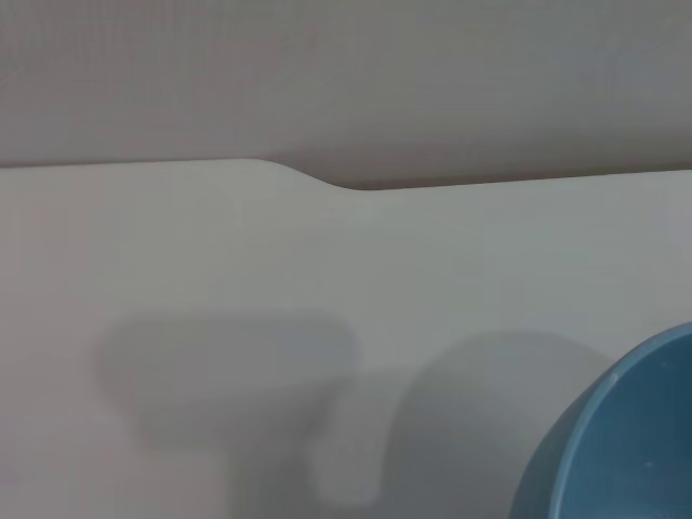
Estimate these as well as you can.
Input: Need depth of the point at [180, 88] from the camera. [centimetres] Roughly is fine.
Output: 28 centimetres
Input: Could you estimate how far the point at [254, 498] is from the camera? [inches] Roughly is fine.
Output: 10 inches
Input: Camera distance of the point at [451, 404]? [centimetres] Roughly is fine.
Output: 28 centimetres
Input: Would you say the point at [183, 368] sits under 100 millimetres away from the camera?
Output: no
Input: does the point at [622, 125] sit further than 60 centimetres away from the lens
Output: no
